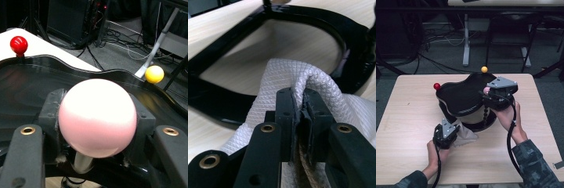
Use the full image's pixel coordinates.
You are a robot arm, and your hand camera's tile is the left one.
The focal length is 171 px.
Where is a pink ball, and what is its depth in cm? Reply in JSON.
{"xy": [97, 117], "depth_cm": 7.0}
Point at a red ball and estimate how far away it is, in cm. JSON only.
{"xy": [18, 45], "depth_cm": 29.1}
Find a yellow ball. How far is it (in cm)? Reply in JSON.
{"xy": [154, 73], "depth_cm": 29.7}
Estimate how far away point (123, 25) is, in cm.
207.9
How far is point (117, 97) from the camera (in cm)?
7.7
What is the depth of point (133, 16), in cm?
193.1
